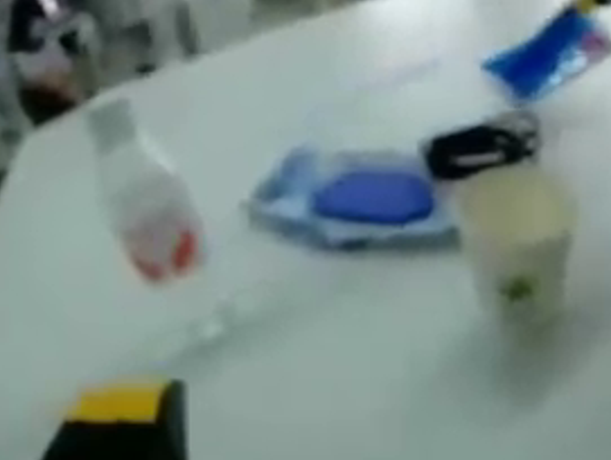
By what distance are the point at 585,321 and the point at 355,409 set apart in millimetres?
149

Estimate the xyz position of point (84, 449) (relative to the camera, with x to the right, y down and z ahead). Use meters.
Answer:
(-0.050, 0.047, 0.087)

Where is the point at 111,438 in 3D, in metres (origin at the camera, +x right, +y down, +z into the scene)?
(-0.045, 0.045, 0.092)

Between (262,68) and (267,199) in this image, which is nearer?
(267,199)

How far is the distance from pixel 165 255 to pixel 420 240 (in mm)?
183

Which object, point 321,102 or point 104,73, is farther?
point 104,73

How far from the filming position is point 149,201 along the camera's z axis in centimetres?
27.6

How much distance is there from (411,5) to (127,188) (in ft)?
3.141

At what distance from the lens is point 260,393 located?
28.9cm

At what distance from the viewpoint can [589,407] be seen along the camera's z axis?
210 millimetres

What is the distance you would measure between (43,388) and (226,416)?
0.178 meters

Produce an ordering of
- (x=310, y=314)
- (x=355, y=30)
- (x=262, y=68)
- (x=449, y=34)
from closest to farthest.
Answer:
(x=310, y=314), (x=449, y=34), (x=262, y=68), (x=355, y=30)

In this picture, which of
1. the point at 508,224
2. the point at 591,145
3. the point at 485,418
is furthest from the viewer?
the point at 591,145

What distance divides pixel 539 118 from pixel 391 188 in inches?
7.83

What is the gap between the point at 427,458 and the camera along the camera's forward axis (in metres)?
0.223

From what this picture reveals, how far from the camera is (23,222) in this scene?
601mm

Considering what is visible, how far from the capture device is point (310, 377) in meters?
0.289

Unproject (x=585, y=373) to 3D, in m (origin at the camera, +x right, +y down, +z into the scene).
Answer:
(0.150, 0.085, 0.226)

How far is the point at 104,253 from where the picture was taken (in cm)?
47.3

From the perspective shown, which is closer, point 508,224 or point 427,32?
point 508,224

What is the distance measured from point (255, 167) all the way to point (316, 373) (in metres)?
0.295

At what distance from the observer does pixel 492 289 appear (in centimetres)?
25.4

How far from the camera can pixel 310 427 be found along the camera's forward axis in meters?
0.260
